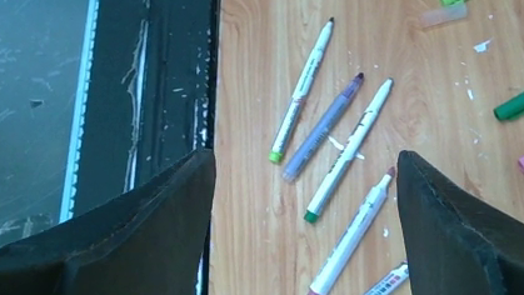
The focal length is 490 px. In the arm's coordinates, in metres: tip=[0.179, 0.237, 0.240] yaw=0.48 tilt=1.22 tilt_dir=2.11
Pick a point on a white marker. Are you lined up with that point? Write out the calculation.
White marker: pixel (342, 165)
Spot straight below the gripper: (361, 230)
Gap right in the image ≈ -0.014 m
Gap up in the image ≈ 0.048 m
Image right, in the arm's axes = (cos(yaw), sin(yaw)) = (cos(0.48), sin(0.48)) = (0.887, 0.462)
Image up, in the arm's axes = (-sin(yaw), cos(yaw)) = (-0.462, 0.887)
Move = gap right × image right + gap up × image up = -0.014 × (0.887, 0.462) + 0.048 × (-0.462, 0.887) = (-0.035, 0.036) m
Goal = tip + move = (0.179, 0.237) + (-0.035, 0.036) = (0.144, 0.273) m
Length of the move = √((-0.035)² + 0.036²) = 0.050 m
Lined up (within 0.02 m)? 0.050 ≥ 0.02, so no
